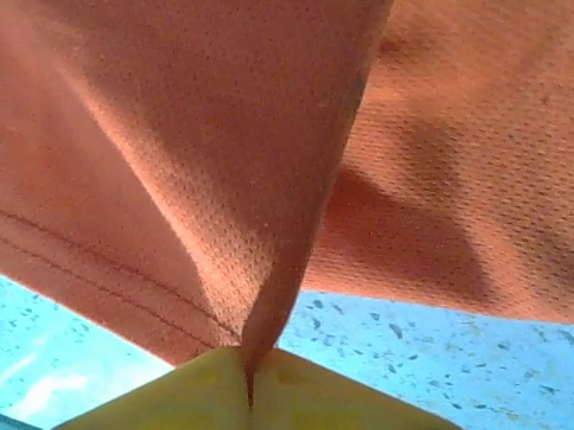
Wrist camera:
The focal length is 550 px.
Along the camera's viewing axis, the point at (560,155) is 9.0cm out.
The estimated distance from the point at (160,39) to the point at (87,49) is 1.9cm.
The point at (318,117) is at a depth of 9.3cm.
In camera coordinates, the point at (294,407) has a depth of 7.3cm.
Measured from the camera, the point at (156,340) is 11.4cm away.
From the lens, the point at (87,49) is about 10.8cm away.
